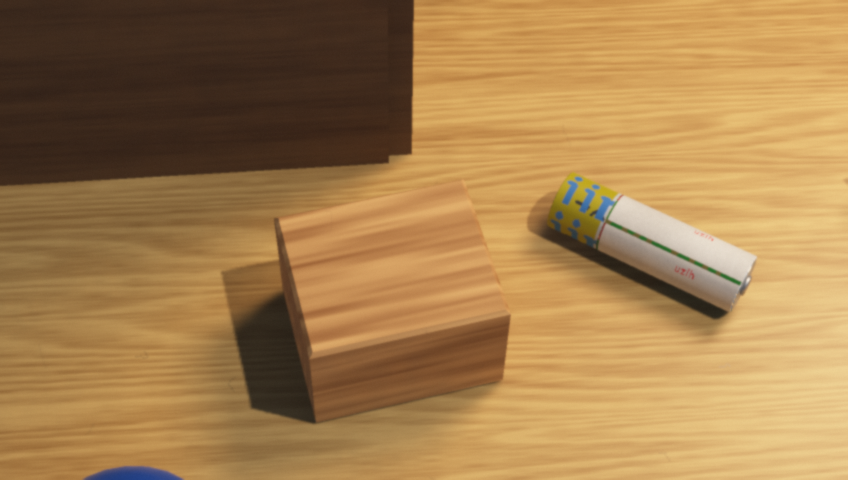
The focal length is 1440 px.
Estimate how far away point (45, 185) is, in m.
0.52
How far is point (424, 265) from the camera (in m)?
0.45
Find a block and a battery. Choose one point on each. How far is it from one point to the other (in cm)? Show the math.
Block: at (392, 299), depth ≈ 44.4 cm
Battery: at (652, 241), depth ≈ 48.8 cm
Offset across the image ≈ 8.9 cm
Depth offset = 48.8 - 44.4 = 4.4 cm
Total distance = √(offset across the image² + depth offset²) = √(8.9² + 4.4²) = 9.9 cm
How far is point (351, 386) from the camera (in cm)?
45.4
